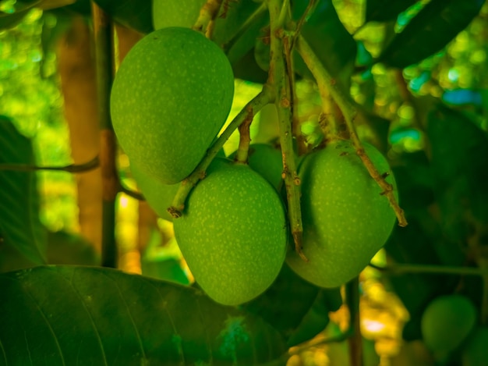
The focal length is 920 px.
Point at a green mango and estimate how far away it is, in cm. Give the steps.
Position in the image: (170, 101)
Opposite edges: (154, 177), (187, 29)
Size in pixels = √((187 − 154)² + (177 − 29)²) = 152 px
Physical size ≈ 8.8 cm
Distance from the camera = focal length × physical size ÷ size in pixels = 920 × 8.8 ÷ 152 = 53.3 cm
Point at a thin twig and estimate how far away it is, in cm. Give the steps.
Position in the image: (348, 118)
Opposite edges: (298, 35), (406, 224)
Size in pixels = √((406 − 298)² + (224 − 35)²) = 218 px
Physical size ≈ 13.7 cm
Distance from the camera = focal length × physical size ÷ size in pixels = 920 × 13.7 ÷ 218 = 57.8 cm
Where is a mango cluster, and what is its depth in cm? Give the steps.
Position in the image: (237, 193)
Opposite edges: (118, 71), (351, 277)
Size in pixels = √((351 − 118)² + (277 − 71)²) = 311 px
Physical size ≈ 18.6 cm
Distance from the camera = focal length × physical size ÷ size in pixels = 920 × 18.6 ÷ 311 = 55.0 cm
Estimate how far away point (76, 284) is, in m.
0.614
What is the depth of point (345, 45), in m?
0.714
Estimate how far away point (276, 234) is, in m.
0.552
